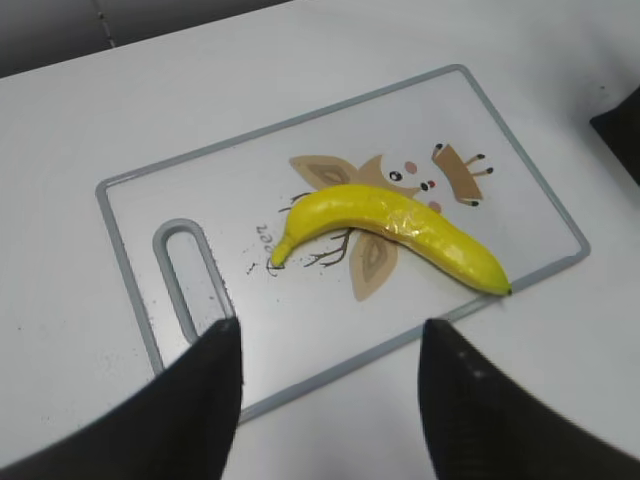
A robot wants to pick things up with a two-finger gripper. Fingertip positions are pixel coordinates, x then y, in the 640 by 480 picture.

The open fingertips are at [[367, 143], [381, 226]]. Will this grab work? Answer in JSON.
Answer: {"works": false, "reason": "finger_hits_object"}

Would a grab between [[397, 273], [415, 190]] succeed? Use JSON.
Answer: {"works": true}

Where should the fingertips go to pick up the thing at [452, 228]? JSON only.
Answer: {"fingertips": [[384, 182], [403, 271]]}

